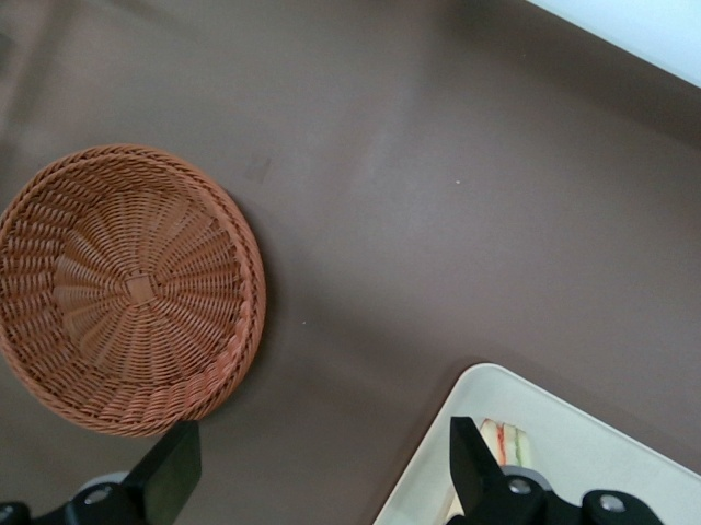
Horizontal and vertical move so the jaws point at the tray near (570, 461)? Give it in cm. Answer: Right 24.4 cm; down 19.8 cm
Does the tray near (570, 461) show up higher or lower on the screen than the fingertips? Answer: Lower
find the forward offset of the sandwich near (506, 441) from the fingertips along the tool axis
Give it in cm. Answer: 25.8 cm
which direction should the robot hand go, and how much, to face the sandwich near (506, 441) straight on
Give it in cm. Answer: Right 17.6 cm; down 17.6 cm
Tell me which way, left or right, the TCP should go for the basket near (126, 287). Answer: Left
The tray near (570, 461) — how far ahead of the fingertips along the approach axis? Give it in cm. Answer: 25.5 cm
